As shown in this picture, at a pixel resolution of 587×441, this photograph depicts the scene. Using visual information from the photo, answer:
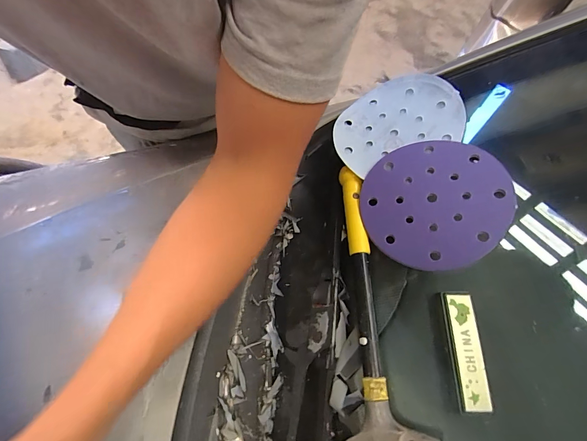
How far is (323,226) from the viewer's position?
1.344 ft

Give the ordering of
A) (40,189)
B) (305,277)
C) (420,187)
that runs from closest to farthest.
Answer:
(420,187), (305,277), (40,189)

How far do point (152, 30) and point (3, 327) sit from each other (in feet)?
1.12

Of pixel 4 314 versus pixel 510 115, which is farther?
pixel 510 115

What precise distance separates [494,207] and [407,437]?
22.1 centimetres

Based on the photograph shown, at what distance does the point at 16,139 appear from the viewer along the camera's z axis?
5.002 ft

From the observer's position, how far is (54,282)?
1.189ft

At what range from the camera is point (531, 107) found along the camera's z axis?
0.54 m

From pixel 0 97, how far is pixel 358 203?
6.616 ft

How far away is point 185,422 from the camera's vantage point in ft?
1.13

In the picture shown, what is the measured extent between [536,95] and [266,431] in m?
0.64

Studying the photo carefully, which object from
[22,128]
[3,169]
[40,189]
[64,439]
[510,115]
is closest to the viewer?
[64,439]

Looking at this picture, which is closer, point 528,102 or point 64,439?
point 64,439

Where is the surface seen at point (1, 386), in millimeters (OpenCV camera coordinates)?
(-288, 164, 315)

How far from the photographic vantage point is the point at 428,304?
0.35m

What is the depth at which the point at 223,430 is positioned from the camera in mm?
365

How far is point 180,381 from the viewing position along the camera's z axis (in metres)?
0.32

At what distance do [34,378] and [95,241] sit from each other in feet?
0.49

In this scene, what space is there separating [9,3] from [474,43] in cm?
53.4

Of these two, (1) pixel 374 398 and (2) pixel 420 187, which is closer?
(1) pixel 374 398

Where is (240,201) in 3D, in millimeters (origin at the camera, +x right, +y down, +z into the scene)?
(-40, -14, 244)

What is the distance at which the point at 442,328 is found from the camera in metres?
0.34

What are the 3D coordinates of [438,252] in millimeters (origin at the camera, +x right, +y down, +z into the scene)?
(144, 32, 318)
